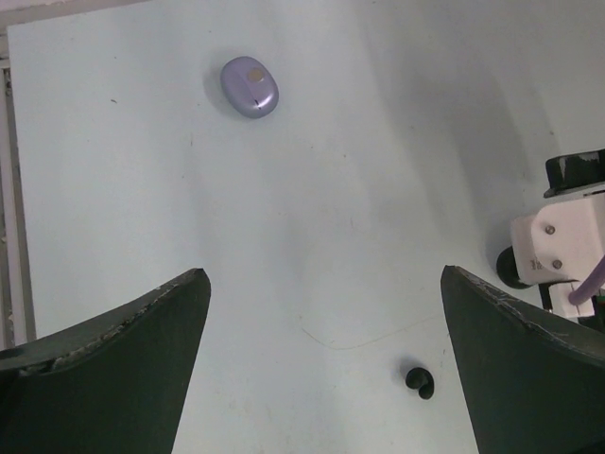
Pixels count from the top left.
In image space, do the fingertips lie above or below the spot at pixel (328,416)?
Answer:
above
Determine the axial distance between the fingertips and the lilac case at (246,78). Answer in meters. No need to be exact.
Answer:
0.28 m
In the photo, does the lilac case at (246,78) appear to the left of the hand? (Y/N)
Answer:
Y
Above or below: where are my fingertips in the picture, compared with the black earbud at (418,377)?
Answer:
above
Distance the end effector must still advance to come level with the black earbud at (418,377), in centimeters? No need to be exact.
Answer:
4 cm
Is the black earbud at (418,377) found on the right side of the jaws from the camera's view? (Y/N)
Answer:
Y
